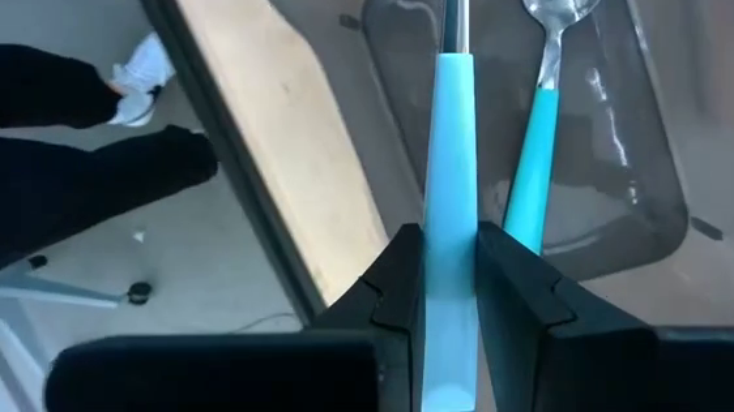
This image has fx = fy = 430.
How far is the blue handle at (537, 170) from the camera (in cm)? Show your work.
Actual size ≈ 1.5 cm
Opposite edges: (518, 168), (550, 172)
Size in pixels = √((550 - 518)² + (172 - 168)²) = 32 px
Distance from the camera = focal length × actual size / size in pixels = 430 × 1.5 / 32 = 20.2 cm
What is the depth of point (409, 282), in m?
0.07
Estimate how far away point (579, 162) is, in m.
0.20
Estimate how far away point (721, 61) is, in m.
0.19
